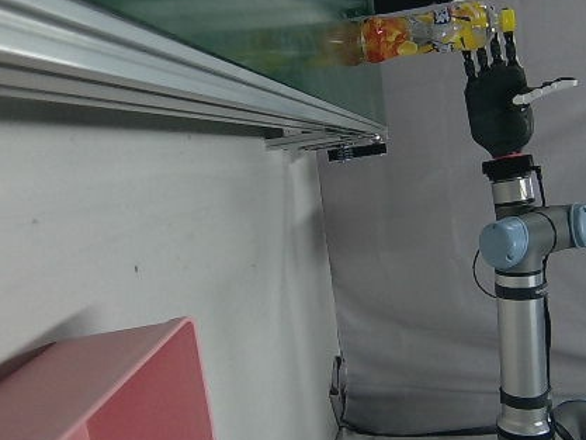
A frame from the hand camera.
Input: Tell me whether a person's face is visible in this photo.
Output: No, there is no person's face in view.
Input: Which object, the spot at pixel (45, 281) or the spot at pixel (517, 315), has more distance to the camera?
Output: the spot at pixel (517, 315)
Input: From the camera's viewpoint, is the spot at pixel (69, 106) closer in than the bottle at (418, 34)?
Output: yes
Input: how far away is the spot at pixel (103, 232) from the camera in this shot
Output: ~576 millimeters
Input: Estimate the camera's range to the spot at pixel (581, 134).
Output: ~1410 millimeters
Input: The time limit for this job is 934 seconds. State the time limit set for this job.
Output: 934 seconds
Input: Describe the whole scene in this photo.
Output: The view appears turned on its side, with a black robotic hand on a silver arm with blue-grey joint caps at the right, next to a colourful bottle on a glass-like surface. A metal-edged frame runs along the upper left, and part of a pink box-like object is at the lower left. The background has a pale floor or wall and grey sheeting.
